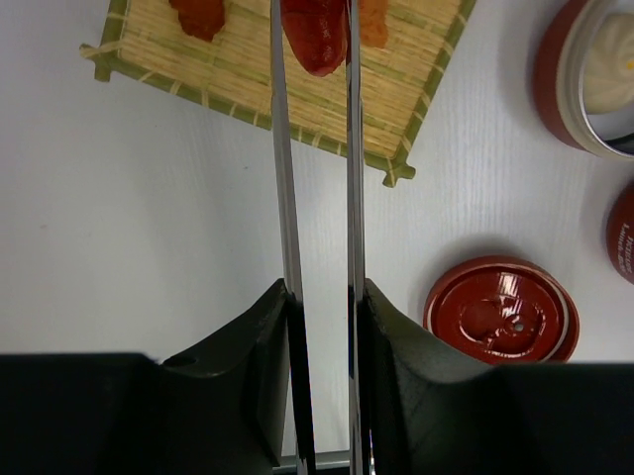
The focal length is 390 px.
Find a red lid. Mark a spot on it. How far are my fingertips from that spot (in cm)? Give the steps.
Where the fingertips would meet: pixel (324, 288), depth ≈ 14.9 cm
Red lid: pixel (498, 309), depth ≈ 31.6 cm
Forward = object depth − fingertip depth = 31.6 − 14.9 = 16.7 cm
Right of the fingertips ≈ 14.4 cm
Down from the fingertips ≈ 3.9 cm
Straight-line distance = √(forward² + right² + down²) = √(16.7² + 14.4² + 3.9²) = 22.4 cm
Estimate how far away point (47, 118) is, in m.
0.27
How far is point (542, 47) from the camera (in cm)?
25.4
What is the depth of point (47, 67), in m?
0.26
